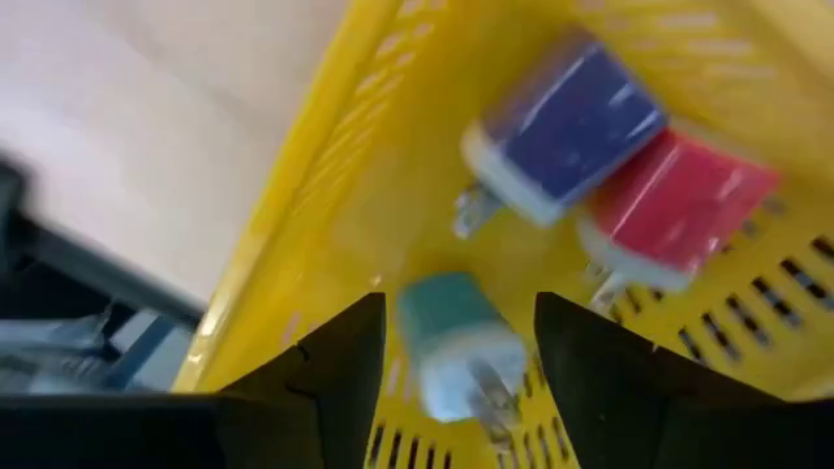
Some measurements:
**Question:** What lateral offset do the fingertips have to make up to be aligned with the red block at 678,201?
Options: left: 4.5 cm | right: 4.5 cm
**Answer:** right: 4.5 cm

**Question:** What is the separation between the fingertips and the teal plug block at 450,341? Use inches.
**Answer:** 0.4 in.

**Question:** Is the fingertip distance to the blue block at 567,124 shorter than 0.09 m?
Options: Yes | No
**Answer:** Yes

